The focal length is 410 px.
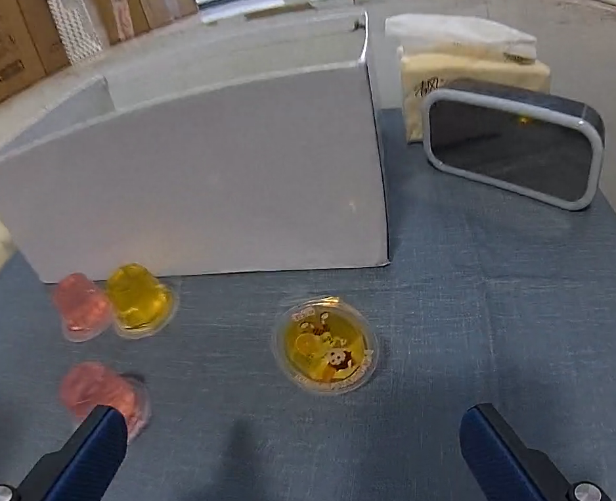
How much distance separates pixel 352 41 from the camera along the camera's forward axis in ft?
1.078

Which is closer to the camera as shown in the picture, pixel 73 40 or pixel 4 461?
pixel 4 461

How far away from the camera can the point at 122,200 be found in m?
0.223

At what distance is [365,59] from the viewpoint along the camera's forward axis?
0.534 feet

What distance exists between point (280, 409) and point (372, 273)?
0.318ft

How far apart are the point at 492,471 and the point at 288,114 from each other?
16.2 centimetres

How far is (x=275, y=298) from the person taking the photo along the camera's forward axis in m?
0.231

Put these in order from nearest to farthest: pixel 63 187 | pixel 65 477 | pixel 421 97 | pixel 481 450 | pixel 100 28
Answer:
pixel 65 477 < pixel 481 450 < pixel 63 187 < pixel 421 97 < pixel 100 28

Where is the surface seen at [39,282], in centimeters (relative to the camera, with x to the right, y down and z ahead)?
(-23.6, 2.2, 29.8)

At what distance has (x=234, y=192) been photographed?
211mm

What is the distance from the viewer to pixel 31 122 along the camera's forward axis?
0.285m

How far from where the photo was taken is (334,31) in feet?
1.069

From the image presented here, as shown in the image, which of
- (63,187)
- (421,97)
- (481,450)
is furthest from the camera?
(421,97)

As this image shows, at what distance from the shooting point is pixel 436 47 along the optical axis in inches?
11.66

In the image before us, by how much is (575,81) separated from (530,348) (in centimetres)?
44.5

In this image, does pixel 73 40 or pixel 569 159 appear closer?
pixel 569 159

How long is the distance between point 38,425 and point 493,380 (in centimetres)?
24.9

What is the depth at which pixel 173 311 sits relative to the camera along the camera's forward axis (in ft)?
0.780

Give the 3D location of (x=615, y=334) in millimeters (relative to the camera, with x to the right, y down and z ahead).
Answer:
(164, 39, 165)

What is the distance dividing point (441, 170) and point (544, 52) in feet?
0.967

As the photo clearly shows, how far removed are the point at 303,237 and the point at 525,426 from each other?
151mm

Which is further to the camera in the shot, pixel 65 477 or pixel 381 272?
pixel 381 272

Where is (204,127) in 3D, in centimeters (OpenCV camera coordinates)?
(-5.0, -6.1, 18.7)
